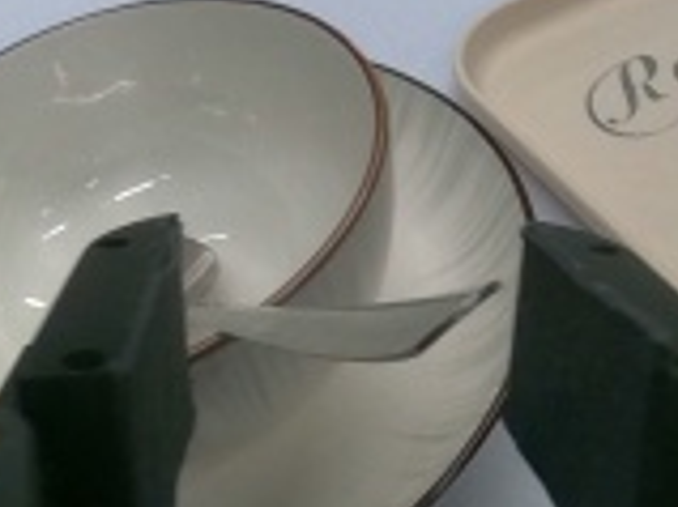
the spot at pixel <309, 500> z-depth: 196 mm
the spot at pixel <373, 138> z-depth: 183 mm
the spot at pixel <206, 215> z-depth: 224 mm
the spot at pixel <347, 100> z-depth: 198 mm
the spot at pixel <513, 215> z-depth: 217 mm
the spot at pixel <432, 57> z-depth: 316 mm
